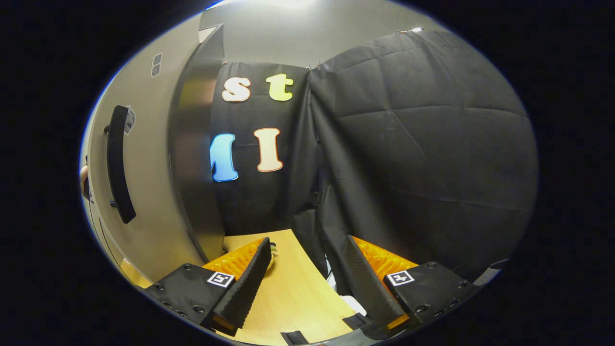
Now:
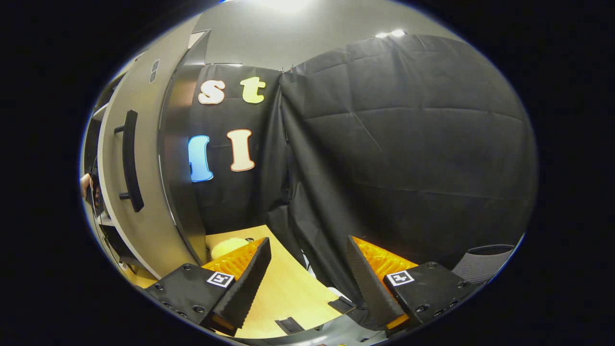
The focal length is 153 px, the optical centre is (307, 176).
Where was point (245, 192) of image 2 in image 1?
[272, 194]
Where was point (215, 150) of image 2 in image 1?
[240, 149]
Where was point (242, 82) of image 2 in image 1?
[268, 80]
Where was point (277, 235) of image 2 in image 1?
[301, 240]
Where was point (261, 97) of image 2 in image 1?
[289, 94]
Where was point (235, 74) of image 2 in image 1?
[260, 71]
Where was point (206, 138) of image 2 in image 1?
[232, 137]
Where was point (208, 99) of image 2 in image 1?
[233, 96]
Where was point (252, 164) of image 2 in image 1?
[280, 165]
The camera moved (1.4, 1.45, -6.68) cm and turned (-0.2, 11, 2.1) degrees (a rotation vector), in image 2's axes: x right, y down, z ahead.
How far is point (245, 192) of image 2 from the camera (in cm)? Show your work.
Same point in image 1: (272, 194)
Lens distortion: small
Without the rotation = (272, 194) rotated by (0.2, -11, -2.1) degrees = (240, 197)
Disparity in x = 240 − 245 = -5 px, too small to triangulate
Depth by eye ≈ 100.1 cm
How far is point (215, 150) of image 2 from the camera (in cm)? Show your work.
Same point in image 1: (240, 149)
Lens distortion: too large to triangulate
Depth by eye ≈ 82.9 cm
